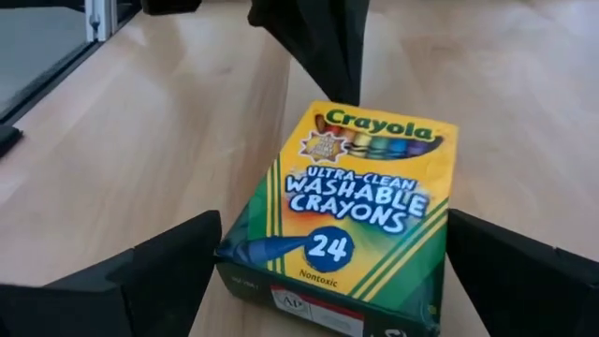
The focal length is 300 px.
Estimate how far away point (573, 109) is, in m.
0.19
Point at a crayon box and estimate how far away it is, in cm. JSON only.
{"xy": [331, 249], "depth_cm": 9.5}
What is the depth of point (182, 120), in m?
0.20
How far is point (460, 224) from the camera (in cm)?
9.6
